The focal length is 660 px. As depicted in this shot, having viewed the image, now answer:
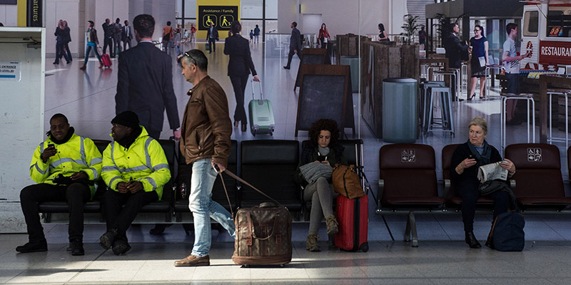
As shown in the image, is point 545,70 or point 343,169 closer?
point 343,169

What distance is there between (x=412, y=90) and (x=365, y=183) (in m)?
1.05

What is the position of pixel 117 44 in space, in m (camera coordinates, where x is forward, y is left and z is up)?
(6.25, 1.59, 0.93)

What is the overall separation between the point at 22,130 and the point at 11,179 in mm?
470

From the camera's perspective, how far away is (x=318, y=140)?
5.83 m

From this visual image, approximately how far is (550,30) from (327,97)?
2485 millimetres

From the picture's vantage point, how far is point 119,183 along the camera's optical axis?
5340mm

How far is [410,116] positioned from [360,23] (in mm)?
1034

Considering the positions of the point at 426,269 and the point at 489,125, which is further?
the point at 489,125

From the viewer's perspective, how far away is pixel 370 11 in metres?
6.32

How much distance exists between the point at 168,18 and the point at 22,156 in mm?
1886

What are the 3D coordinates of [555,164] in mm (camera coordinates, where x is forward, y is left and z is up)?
(6160, -2521, -203)

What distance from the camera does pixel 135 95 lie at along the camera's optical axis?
6258mm

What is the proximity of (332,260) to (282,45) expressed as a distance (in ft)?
7.44

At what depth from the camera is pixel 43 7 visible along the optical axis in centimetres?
580

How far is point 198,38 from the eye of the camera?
640 cm

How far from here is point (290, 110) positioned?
6391 mm

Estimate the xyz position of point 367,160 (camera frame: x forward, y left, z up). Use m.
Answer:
(6.38, -0.79, -0.18)

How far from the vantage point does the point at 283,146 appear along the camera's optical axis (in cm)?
605

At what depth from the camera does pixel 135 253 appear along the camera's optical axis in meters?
5.36

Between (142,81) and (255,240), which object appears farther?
(142,81)
